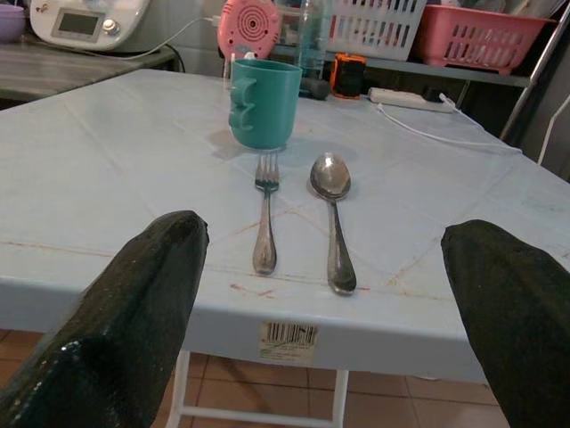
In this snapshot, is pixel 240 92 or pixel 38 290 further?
pixel 240 92

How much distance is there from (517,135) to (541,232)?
0.696 m

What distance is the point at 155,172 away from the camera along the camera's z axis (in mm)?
346

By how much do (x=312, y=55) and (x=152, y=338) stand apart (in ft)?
2.733

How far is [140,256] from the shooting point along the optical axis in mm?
71

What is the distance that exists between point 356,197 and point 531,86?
751mm

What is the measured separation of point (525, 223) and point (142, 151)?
1.284 ft

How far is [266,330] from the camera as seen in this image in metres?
0.206

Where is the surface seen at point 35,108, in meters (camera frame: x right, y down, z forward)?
(-0.328, -0.131, 0.477)

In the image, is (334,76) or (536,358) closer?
(536,358)

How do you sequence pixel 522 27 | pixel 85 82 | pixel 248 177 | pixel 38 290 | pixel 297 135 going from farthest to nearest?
pixel 522 27, pixel 85 82, pixel 297 135, pixel 248 177, pixel 38 290

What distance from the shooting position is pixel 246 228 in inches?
10.94

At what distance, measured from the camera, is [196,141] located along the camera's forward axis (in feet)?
1.422

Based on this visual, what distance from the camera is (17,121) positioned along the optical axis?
1.386ft

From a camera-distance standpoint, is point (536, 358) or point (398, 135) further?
point (398, 135)

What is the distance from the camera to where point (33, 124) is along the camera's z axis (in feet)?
1.387

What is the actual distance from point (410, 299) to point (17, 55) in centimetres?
96.3

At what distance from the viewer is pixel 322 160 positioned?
36.0cm

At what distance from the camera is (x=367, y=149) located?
48.6cm

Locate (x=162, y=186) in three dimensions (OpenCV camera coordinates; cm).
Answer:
(-10.8, -1.9, 32.2)

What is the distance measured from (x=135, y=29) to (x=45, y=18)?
22.3 cm

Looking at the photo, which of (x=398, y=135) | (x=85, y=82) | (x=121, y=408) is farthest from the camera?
(x=85, y=82)

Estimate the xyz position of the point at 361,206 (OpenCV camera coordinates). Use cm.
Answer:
(7.0, -0.1, 33.3)
